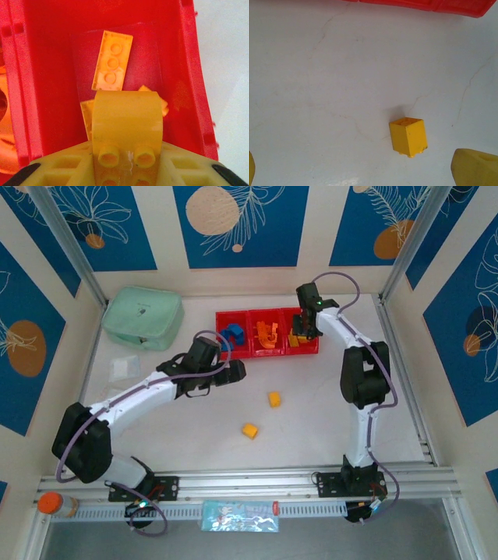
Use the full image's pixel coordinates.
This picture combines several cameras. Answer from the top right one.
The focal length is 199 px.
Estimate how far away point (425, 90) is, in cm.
30.0
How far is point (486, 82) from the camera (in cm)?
38.1
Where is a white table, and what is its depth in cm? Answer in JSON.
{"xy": [288, 91], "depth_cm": 20.4}
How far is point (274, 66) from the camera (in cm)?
19.8
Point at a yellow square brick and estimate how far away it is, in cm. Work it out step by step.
Position in the image: (408, 137)
Edges: (405, 117), (412, 157)
Span in pixels = √((412 - 405)² + (157 - 117)²) = 41 px
Real span ≈ 5.3 cm
Depth = focal length × real span / span in pixels = 199 × 5.3 / 41 = 25.7 cm
